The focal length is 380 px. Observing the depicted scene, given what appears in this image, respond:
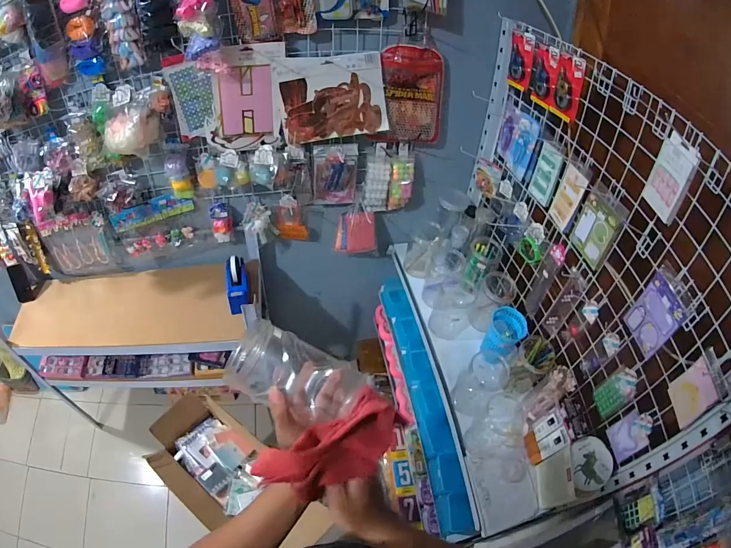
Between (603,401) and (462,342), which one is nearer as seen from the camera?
(603,401)

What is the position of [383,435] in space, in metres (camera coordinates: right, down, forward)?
(0.026, 0.177, 0.391)

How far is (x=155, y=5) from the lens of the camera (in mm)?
525

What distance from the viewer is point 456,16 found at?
28.87 inches

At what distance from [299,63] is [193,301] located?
779 millimetres

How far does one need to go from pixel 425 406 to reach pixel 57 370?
123.3cm

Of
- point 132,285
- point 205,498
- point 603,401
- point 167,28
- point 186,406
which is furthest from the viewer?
point 132,285

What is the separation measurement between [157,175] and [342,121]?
1.686 ft

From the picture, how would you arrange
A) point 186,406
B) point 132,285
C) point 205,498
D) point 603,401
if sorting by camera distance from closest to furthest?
point 603,401
point 205,498
point 186,406
point 132,285

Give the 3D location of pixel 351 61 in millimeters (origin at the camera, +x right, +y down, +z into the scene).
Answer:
(-9, -476, 752)

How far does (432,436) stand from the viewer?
91.7 centimetres

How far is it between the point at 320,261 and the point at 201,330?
445mm

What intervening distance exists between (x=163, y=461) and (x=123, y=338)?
477 millimetres

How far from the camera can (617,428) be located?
0.60 meters

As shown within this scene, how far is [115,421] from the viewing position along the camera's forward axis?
4.422 ft

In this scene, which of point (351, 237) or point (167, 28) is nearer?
point (167, 28)

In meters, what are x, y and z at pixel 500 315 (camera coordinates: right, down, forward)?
(0.339, 0.098, 0.887)

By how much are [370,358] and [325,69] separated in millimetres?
1210

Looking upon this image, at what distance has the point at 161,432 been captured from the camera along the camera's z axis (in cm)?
82.5

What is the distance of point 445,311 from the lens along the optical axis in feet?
3.23

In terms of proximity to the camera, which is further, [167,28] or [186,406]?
[186,406]

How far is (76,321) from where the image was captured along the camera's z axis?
96.7cm

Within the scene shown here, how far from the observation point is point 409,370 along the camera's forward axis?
1.10 m
